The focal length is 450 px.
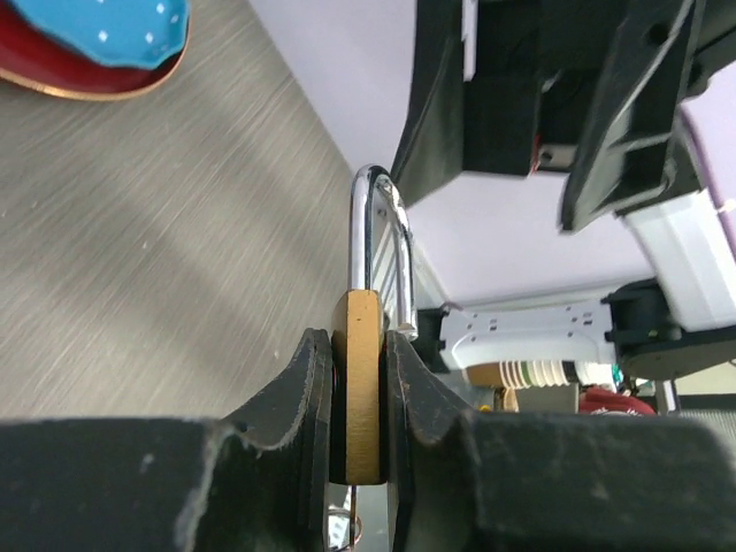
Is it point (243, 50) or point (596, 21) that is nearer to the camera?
point (596, 21)

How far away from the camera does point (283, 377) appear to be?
3.83 inches

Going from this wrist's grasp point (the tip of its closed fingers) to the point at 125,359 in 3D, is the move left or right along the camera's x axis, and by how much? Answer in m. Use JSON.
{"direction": "left", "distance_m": 0.203}

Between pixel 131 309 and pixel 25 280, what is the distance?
82 mm

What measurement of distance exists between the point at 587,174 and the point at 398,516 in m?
0.140

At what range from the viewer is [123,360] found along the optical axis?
1.241 feet

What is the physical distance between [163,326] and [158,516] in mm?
426

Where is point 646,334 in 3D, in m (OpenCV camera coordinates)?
(0.279, 0.056, 0.449)

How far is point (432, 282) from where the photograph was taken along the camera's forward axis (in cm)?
93.8

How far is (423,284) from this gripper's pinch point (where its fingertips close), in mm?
756

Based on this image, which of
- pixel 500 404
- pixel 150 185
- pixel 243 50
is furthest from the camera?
pixel 500 404

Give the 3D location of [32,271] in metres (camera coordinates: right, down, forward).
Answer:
(-0.251, -0.005, 0.332)

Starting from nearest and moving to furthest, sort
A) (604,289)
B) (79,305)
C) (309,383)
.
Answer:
1. (309,383)
2. (79,305)
3. (604,289)

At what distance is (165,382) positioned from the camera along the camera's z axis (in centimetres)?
40.6

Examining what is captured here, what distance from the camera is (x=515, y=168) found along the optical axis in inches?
8.86

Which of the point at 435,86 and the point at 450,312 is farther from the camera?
the point at 450,312

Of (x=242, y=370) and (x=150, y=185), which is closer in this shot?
(x=150, y=185)

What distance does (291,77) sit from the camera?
652 mm

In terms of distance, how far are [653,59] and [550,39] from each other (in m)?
0.054

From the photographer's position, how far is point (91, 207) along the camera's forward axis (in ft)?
1.237

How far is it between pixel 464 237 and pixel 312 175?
348 millimetres

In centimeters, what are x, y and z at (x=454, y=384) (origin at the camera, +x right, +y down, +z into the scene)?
(17.7, 21.9, 93.2)

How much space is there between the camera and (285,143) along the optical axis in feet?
2.018

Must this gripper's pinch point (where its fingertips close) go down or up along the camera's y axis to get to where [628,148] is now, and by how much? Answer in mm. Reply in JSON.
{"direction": "up", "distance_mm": 69}

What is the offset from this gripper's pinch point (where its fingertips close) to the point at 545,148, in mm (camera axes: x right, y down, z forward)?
(89, -81, 68)

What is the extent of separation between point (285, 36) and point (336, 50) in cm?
7.3

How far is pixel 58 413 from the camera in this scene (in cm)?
33.0
